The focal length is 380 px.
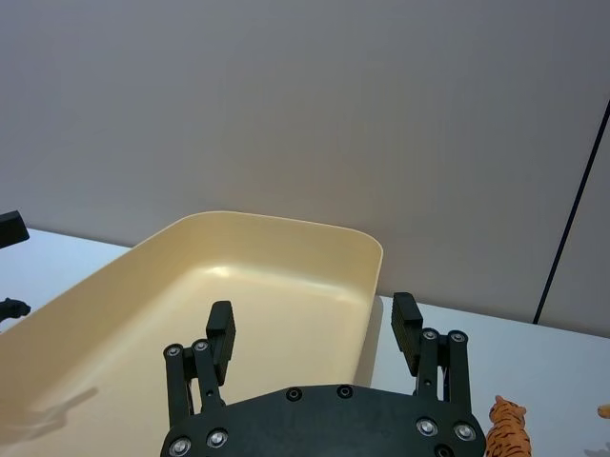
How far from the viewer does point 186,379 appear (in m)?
0.14

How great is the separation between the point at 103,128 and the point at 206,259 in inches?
8.39

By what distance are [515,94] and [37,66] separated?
538 mm

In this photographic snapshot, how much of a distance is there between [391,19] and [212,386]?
321 mm

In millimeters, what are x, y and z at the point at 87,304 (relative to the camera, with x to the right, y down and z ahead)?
(-195, 68, 336)

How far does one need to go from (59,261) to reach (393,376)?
470 mm

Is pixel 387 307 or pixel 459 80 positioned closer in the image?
pixel 459 80

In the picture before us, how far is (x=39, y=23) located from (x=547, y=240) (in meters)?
0.60

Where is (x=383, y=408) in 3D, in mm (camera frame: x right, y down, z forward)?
(23, 52, 108)

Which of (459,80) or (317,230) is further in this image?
(317,230)

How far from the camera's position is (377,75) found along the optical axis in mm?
345

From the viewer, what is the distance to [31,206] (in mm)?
590

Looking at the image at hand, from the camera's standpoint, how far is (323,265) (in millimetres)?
448

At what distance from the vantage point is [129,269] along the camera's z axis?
0.38m

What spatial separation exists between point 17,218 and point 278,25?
28.6 centimetres

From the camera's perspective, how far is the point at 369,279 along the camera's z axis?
1.348 feet

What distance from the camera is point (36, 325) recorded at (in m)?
0.29

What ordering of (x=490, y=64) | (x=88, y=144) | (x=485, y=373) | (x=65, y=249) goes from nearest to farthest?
(x=490, y=64) → (x=485, y=373) → (x=88, y=144) → (x=65, y=249)

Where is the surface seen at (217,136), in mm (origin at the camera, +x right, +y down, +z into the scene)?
(-98, -106, 429)

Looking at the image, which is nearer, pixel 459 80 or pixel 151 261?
pixel 459 80

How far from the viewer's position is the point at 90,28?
41.7 centimetres

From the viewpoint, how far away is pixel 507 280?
1.290ft

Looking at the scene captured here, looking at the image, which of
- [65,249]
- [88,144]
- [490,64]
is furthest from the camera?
[65,249]
